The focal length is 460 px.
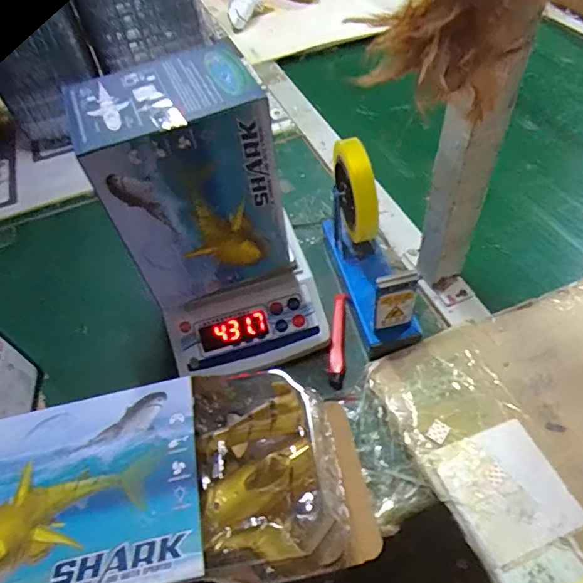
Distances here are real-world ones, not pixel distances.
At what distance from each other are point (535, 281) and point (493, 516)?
301 mm

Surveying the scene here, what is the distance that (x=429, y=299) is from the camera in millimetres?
555

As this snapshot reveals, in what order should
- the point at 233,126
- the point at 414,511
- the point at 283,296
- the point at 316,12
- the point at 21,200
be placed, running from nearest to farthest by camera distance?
the point at 233,126
the point at 414,511
the point at 283,296
the point at 21,200
the point at 316,12

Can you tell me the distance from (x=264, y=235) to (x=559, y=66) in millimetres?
772

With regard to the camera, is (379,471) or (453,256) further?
(453,256)

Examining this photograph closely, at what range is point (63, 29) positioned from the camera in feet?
2.132

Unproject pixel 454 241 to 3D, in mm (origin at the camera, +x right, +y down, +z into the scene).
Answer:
(180, -55, 503)

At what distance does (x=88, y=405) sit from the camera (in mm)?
394

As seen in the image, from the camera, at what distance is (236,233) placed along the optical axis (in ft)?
1.471

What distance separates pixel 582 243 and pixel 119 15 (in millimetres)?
766

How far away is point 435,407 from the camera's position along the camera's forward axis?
1.506 feet

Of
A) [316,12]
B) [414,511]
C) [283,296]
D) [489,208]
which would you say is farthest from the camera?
[316,12]

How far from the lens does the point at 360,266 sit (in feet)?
1.831

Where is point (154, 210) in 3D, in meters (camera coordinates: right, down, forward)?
(-0.116, -0.069, 0.389)

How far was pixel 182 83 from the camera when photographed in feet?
1.216

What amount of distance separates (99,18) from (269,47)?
40.1 cm

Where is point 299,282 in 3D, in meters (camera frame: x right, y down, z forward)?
(0.009, -0.010, 0.519)

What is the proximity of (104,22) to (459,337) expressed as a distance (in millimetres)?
687

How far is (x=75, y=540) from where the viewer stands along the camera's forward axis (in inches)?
12.86

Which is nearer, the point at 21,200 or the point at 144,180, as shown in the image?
the point at 144,180

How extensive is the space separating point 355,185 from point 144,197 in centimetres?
20.9

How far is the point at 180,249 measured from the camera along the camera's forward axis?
44.0cm

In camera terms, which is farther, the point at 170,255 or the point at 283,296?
the point at 283,296
